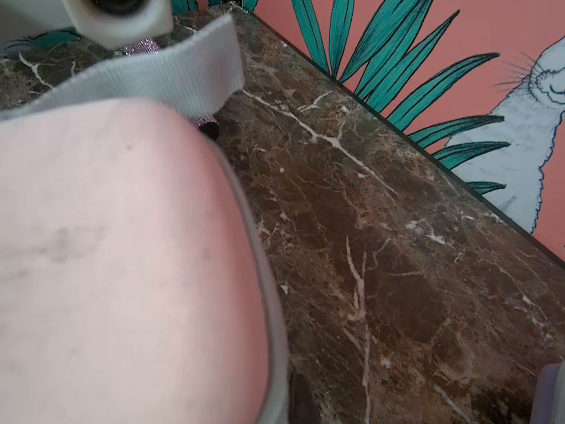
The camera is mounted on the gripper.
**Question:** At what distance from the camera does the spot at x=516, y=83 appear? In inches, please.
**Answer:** about 13.2 in

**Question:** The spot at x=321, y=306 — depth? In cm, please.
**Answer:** about 27.7 cm

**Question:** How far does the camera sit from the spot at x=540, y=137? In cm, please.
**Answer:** about 33.9 cm

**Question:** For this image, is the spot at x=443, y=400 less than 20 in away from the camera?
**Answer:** yes

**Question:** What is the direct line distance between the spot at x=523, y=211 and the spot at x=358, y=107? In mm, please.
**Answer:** about 240 mm

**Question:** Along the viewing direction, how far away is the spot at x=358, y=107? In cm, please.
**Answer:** about 44.2 cm

